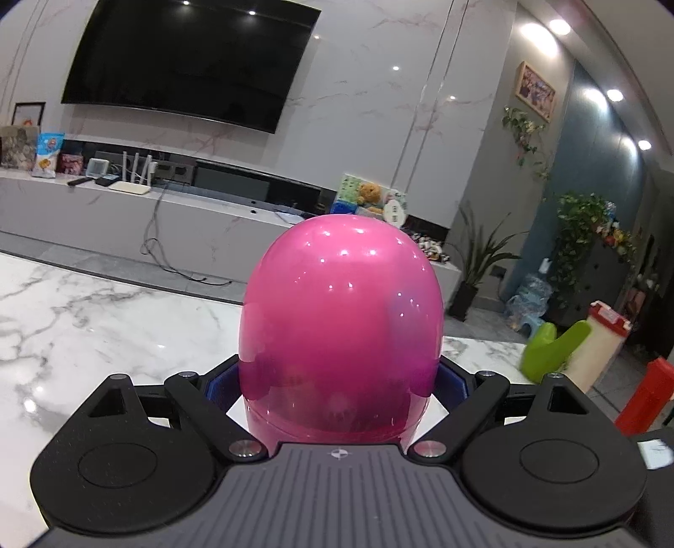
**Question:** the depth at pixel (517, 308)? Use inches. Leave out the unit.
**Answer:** 83.5

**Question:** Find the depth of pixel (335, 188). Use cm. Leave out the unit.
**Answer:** 161.7

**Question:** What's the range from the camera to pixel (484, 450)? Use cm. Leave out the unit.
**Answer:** 5.6

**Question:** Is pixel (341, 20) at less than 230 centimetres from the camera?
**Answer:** Yes

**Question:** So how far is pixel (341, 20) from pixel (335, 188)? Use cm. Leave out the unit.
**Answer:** 95.6

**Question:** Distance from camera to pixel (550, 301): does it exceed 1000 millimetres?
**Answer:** Yes

